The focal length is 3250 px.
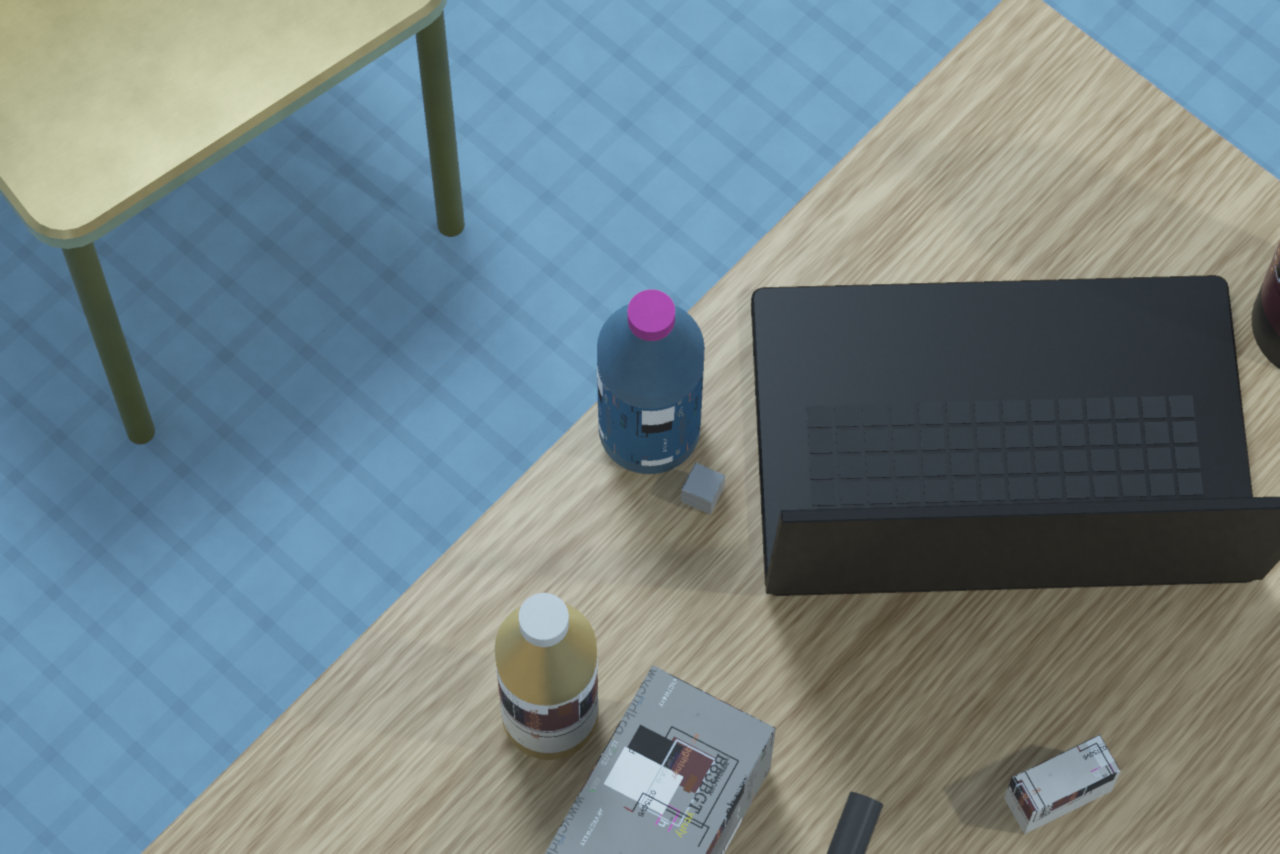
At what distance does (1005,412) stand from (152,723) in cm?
118.1

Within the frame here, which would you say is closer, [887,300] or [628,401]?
[628,401]

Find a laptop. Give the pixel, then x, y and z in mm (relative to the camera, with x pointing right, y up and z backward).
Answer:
[1004, 435], at (247, -6, -2200)

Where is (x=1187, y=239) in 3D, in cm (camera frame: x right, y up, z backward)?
(38.3, 13.1, -227.3)

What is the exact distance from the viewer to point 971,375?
221.8 centimetres

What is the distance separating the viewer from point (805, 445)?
7.206 ft

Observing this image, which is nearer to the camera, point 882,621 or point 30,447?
point 882,621

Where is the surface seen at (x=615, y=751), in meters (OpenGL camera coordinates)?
(-0.015, -0.203, -2.033)

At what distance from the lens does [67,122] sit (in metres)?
2.84

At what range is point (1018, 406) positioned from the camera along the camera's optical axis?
2207 millimetres

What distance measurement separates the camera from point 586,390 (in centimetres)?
324.1

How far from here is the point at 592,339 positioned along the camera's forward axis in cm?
326.4

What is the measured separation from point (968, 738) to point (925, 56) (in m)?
1.40

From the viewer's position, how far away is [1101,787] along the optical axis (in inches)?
82.16

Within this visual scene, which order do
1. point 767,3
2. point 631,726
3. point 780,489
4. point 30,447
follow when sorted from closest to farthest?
point 631,726, point 780,489, point 30,447, point 767,3

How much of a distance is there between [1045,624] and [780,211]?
1223mm

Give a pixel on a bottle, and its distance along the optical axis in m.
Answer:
(547, 677), 1.992 m

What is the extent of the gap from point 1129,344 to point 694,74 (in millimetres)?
1232

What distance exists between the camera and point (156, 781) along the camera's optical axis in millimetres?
3077
